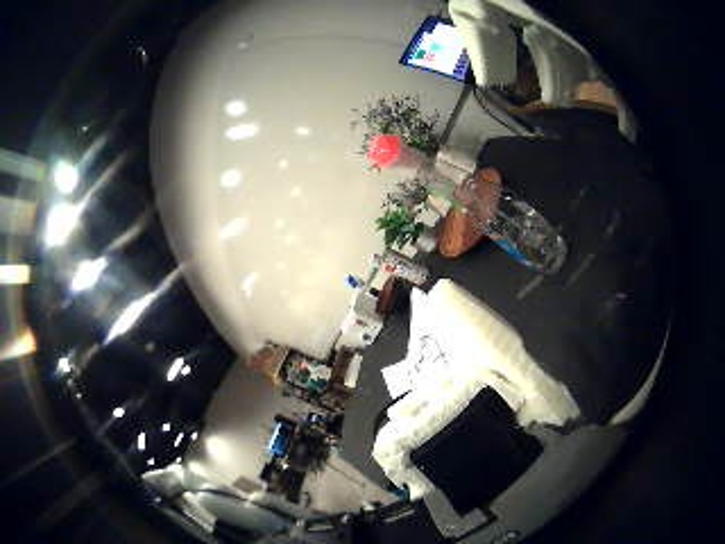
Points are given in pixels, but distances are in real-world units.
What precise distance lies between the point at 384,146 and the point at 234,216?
1413 mm

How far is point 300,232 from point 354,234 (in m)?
0.363

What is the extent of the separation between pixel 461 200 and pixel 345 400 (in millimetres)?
1770

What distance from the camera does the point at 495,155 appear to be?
1.208 feet

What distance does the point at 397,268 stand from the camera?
59.7cm

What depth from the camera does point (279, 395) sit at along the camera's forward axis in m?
4.096

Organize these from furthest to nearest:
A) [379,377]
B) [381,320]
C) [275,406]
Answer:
[275,406] → [381,320] → [379,377]

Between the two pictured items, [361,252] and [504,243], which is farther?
[361,252]

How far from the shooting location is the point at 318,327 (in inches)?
66.86

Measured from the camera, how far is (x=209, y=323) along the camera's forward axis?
137.01 inches

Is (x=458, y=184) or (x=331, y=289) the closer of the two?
(x=458, y=184)

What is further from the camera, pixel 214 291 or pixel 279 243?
pixel 214 291

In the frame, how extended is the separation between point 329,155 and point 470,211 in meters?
0.804

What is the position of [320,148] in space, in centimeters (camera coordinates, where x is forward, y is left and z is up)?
(72.3, 19.2, 59.1)

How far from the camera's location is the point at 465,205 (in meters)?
0.159

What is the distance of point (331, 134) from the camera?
66.9 centimetres

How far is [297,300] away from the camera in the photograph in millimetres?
1505

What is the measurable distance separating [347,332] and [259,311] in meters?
1.542

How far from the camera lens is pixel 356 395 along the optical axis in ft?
2.308

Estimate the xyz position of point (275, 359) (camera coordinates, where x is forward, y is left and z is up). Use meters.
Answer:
(2.159, 1.223, -1.306)

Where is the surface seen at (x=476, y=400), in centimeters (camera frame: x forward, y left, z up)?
(18.3, -17.5, -19.6)

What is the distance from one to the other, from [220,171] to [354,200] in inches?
39.94

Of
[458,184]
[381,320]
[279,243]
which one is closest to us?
[458,184]
